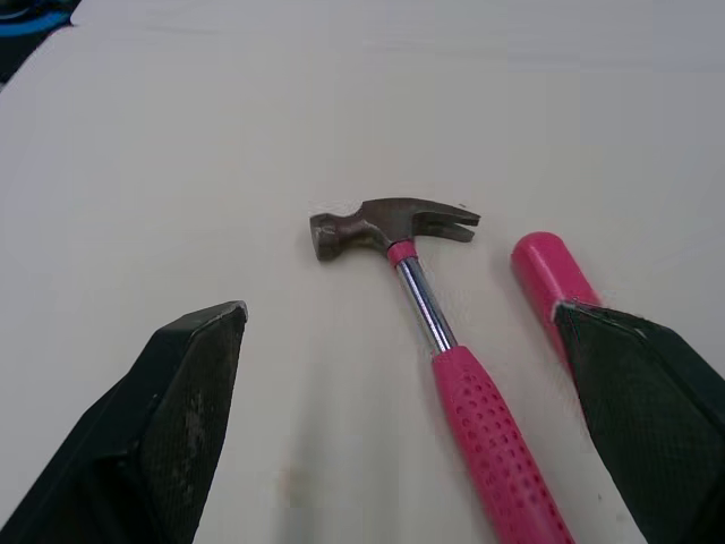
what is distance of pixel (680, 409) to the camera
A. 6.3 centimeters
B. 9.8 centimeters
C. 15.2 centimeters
A.
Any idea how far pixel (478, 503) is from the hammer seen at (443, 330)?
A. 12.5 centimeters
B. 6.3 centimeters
B.
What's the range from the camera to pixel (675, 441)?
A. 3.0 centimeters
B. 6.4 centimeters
B.
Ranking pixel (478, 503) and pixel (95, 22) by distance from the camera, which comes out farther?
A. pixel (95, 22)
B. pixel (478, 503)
A.
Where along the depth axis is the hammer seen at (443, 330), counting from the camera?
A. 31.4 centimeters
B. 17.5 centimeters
B.
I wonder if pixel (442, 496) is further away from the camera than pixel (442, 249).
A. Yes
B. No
B.
